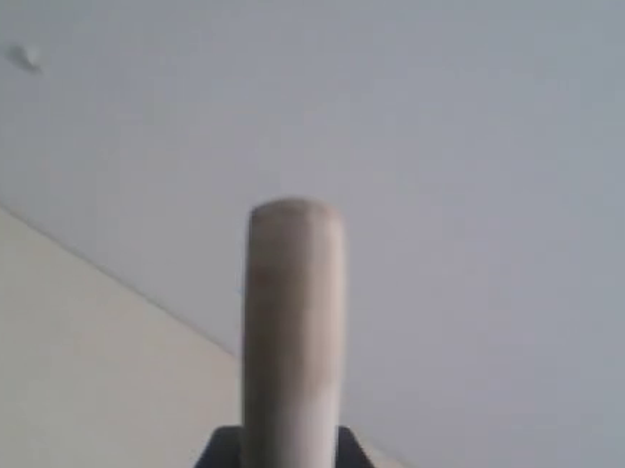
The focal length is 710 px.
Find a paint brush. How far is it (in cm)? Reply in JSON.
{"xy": [294, 326], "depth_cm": 7.4}
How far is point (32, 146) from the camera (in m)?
0.55
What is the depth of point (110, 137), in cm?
53.5
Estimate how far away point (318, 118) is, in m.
0.50
